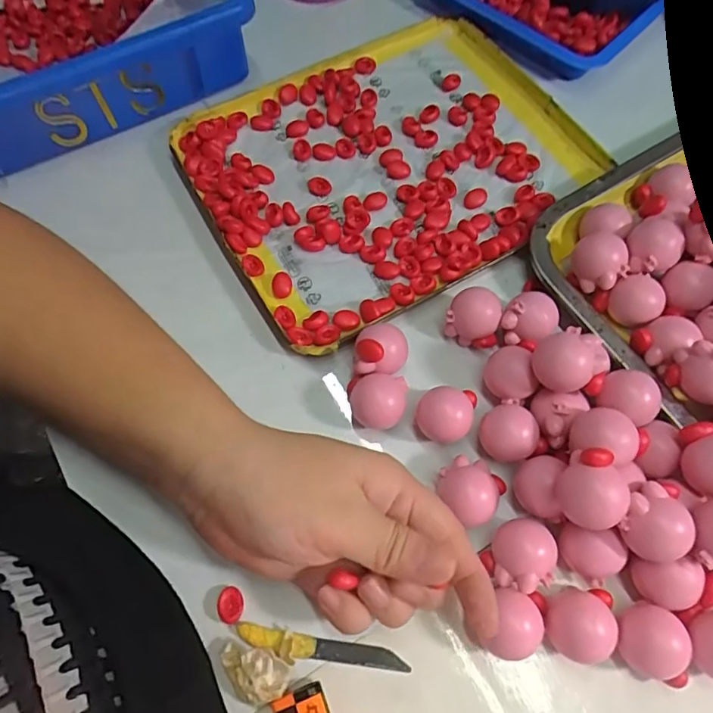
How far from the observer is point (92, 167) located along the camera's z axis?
1.204 feet

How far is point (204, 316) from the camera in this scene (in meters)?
0.319

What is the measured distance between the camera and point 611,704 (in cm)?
23.8

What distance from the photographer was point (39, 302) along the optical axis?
9.30 inches

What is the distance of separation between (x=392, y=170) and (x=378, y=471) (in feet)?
0.709

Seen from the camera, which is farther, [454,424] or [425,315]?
[425,315]

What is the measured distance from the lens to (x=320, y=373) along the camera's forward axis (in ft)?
0.993

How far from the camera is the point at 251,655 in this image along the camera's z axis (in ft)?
0.764

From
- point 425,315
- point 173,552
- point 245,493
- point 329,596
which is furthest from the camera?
point 425,315

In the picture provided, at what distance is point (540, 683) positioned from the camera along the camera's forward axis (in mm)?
242

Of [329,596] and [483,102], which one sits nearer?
[329,596]

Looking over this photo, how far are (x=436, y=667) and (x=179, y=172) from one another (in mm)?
325

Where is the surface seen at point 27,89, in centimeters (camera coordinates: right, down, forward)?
(-20.5, -16.7, 32.7)

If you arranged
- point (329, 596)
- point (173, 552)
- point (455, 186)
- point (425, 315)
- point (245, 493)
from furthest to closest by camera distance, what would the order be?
point (455, 186), point (425, 315), point (173, 552), point (329, 596), point (245, 493)

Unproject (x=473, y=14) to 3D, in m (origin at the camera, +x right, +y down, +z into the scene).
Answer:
(0.089, -0.262, 0.401)

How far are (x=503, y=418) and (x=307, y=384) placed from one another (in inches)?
4.29

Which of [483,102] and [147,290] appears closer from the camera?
[147,290]

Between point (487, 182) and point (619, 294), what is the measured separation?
0.385ft

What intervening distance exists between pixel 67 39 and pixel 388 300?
35.8 centimetres

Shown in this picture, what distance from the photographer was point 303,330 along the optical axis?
30.3 centimetres

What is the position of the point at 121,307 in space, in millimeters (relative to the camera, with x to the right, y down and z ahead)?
(-114, -24, 255)

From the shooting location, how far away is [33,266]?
249 millimetres

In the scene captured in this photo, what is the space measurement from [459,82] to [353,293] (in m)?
0.193
